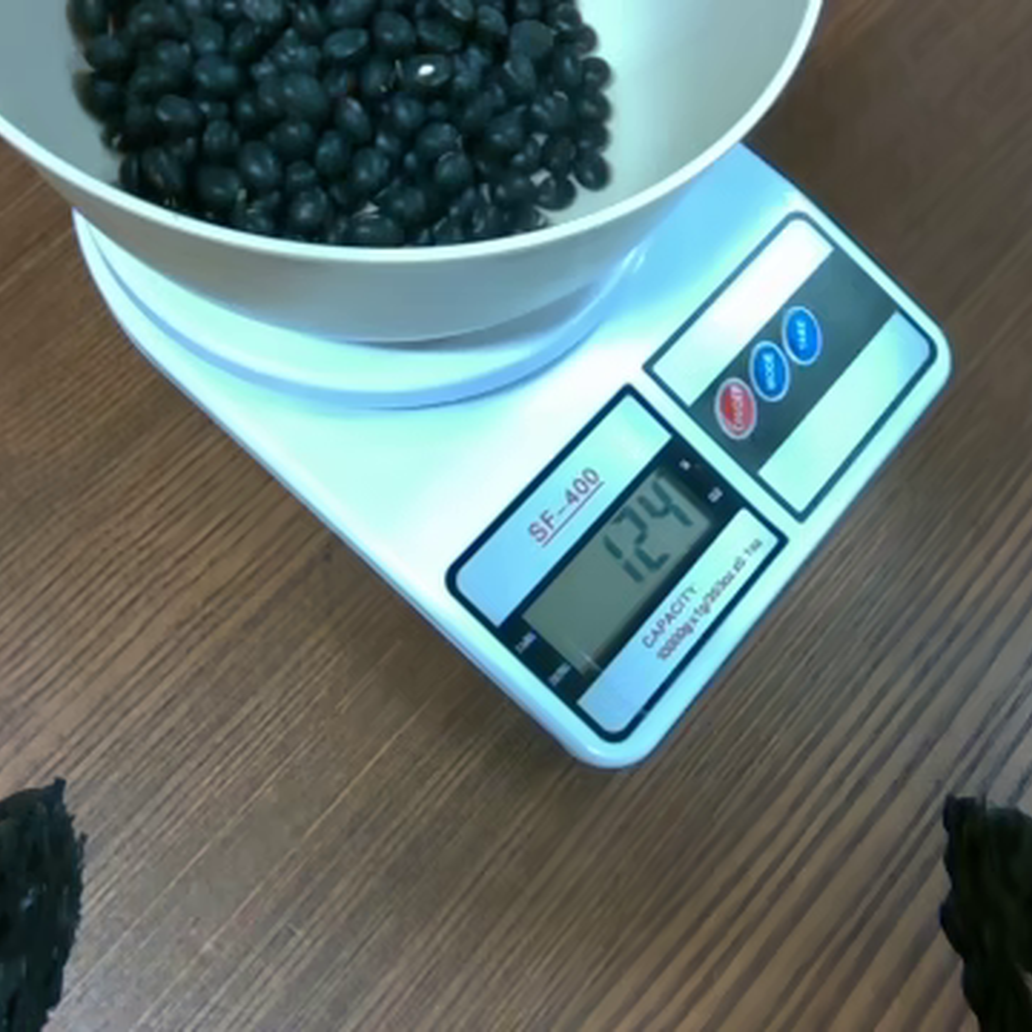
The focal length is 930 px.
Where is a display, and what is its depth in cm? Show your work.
Location: (591, 603)
Endpoints: (557, 647), (686, 490)
Span in the image = √((686 − 557)² + (647 − 490)²) = 203 px
Actual span ≈ 5.0 cm
Depth = focal length × actual span / span in the image = 930 × 5.0 / 203 = 22.9 cm
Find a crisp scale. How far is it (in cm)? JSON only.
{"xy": [591, 471], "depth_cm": 22.3}
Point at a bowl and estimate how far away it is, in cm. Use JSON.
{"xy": [706, 55], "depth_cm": 20.2}
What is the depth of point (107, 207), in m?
0.137
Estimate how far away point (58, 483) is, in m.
0.228
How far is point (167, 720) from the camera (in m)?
0.217
